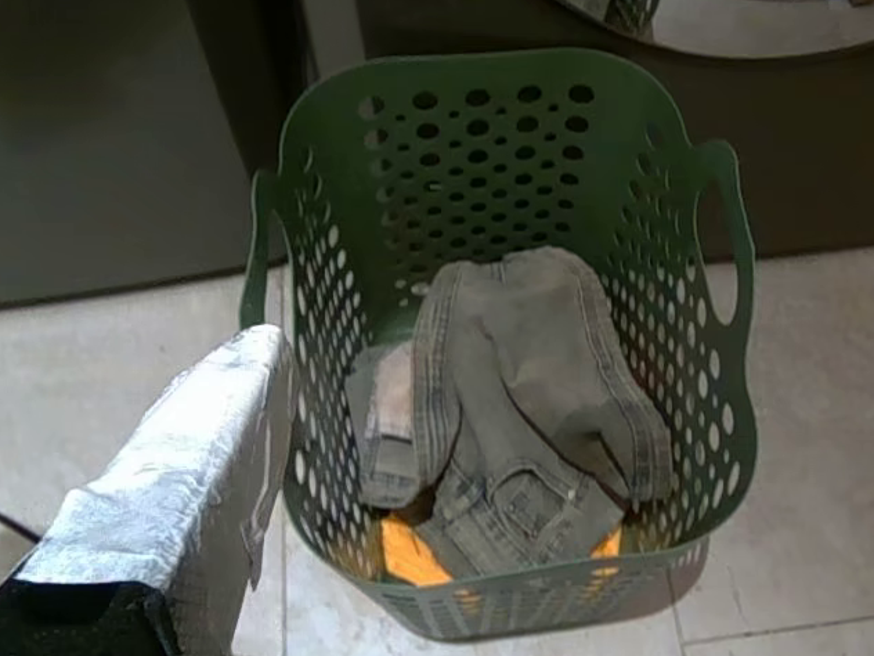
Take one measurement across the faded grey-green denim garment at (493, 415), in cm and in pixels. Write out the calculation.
Real span ~ 18.3 cm
Opposite edges: (411, 430), (640, 389)
Apparent span = sqrt((640 - 411)**2 + (430 - 389)**2) = 233 px
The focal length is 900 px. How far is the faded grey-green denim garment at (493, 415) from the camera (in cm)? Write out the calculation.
Depth = focal length * real span / apparent span = 900 * 18.3 / 233 = 70.7 cm
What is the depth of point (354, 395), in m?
0.72
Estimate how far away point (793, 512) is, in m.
0.85
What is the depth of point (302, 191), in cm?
63.6
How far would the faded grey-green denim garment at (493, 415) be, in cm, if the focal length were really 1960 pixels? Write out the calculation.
Depth = focal length * real span / apparent span = 1960 * 18.3 / 233 = 153.9 cm
